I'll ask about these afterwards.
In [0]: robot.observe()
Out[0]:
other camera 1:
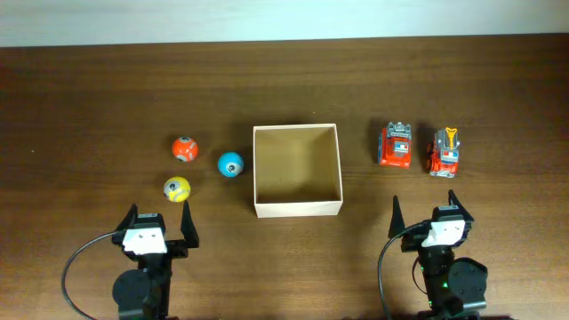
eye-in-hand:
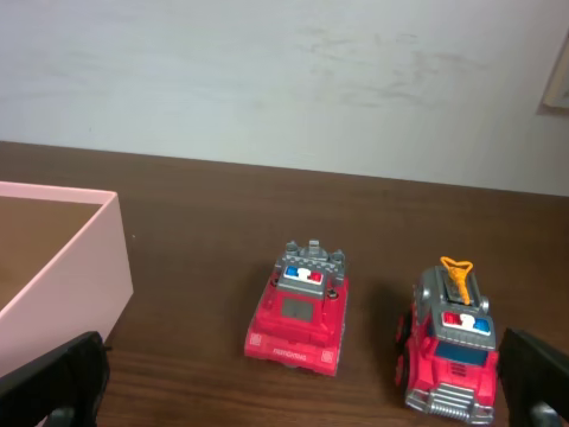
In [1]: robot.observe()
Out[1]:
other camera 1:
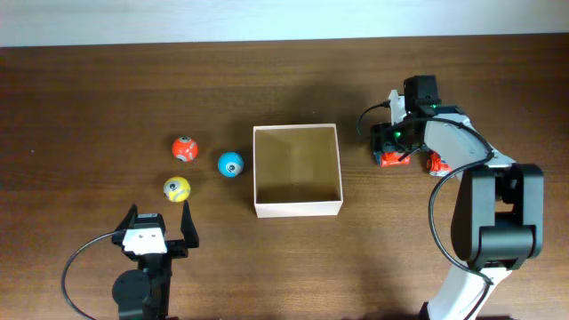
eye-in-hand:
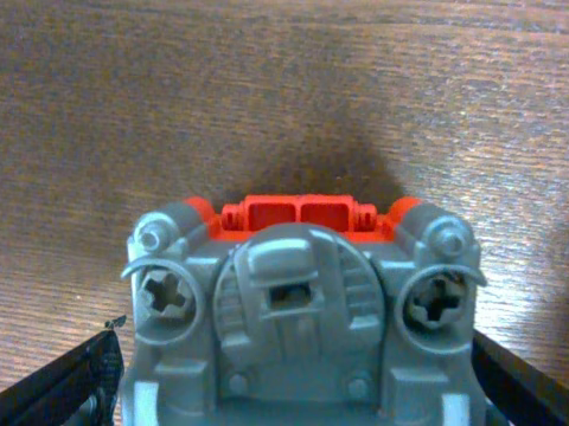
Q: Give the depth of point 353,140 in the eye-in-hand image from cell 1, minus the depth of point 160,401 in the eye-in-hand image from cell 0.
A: -155mm
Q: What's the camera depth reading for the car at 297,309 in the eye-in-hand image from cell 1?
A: 69mm
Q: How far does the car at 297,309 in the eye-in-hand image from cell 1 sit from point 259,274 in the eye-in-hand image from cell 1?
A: 10mm
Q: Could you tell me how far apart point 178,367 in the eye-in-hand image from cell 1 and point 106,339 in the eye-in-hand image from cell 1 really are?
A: 32mm
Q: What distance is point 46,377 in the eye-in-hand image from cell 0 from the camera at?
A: 76mm
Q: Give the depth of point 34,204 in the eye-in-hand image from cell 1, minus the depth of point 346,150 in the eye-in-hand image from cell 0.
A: -489mm
